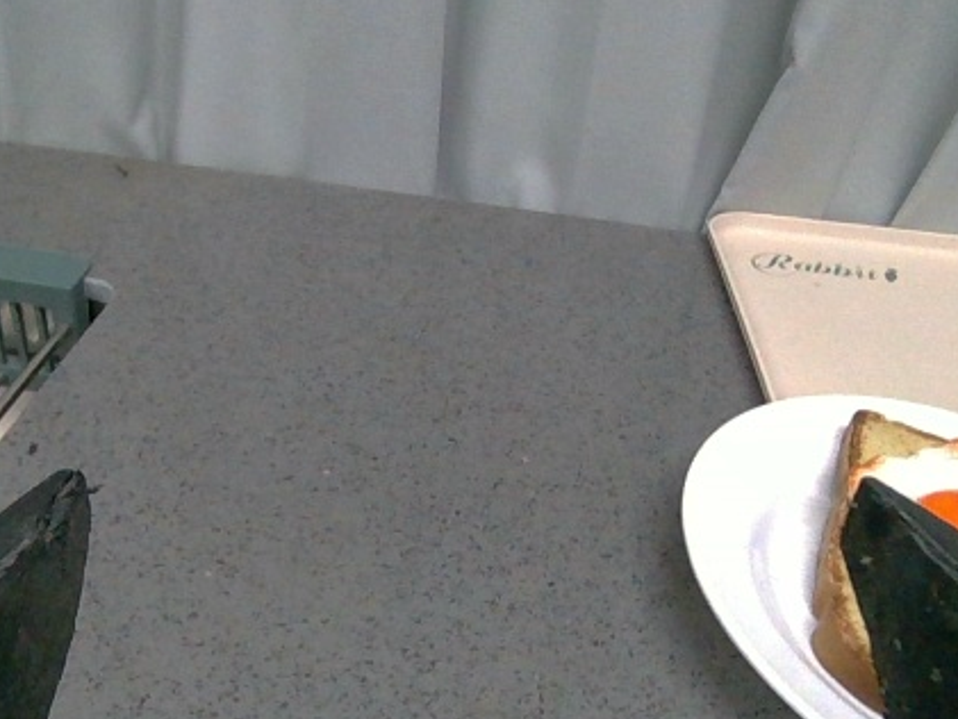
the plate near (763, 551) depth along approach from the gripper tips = 8.4 inches
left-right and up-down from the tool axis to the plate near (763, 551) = 6.2 inches to the right, 8.1 inches down
